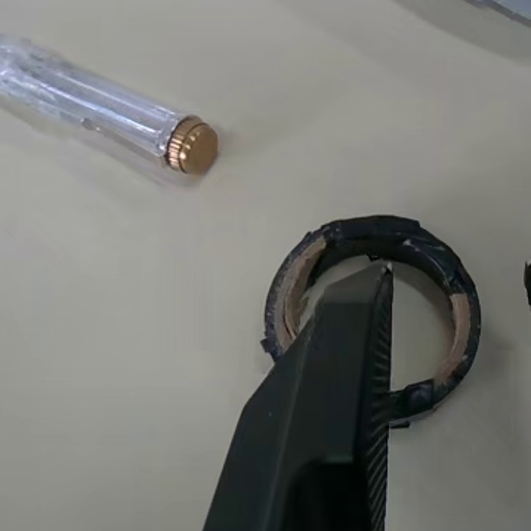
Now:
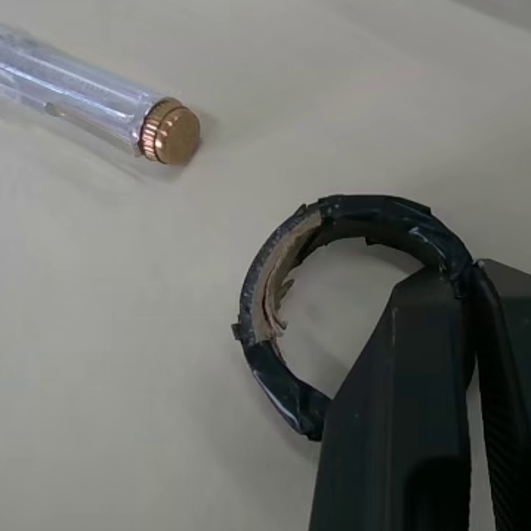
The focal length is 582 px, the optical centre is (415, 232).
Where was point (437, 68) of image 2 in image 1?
[426, 92]
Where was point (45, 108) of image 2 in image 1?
[82, 123]
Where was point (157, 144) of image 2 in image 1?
[181, 156]
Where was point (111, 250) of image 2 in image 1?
[140, 248]
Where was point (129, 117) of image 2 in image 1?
[157, 132]
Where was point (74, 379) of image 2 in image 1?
[108, 359]
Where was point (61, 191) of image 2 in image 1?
[95, 196]
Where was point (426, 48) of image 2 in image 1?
[417, 74]
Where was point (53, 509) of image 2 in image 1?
[92, 469]
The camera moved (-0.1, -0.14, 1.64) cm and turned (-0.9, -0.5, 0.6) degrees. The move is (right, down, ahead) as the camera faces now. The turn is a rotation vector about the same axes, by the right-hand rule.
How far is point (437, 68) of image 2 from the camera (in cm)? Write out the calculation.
Match in image 1: (426, 92)
Lens distortion: small
With the camera's turn undone = (426, 92) rotated by (0.9, 0.5, -0.6) degrees = (430, 82)
Disparity in y = 82 - 68 = 14 px
Pixels from centre = 82 - 232 = -150 px
Depth = (focal length · move down - pixels from centre · move ahead) / disparity = (582 · (-0.14) - (-150) · 1.64) / 14 = (-81.48 - (-246)) / 14 = 164.52 / 14 = 11.8 cm
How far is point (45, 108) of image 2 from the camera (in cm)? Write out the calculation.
Match in image 1: (82, 123)
Lens distortion: small
With the camera's turn undone = (82, 123) rotated by (0.9, 0.5, -0.6) degrees = (87, 118)
Disparity in x = 87 - 45 = 42 px
Pixels from centre = 87 - 415 = -328 px
Depth = (focal length · move right - pixels from centre · move ahead) / disparity = (582 · (-0.1) - (-328) · 1.64) / 42 = (-58.2 - (-537.92)) / 42 = 479.72 / 42 = 11.4 cm
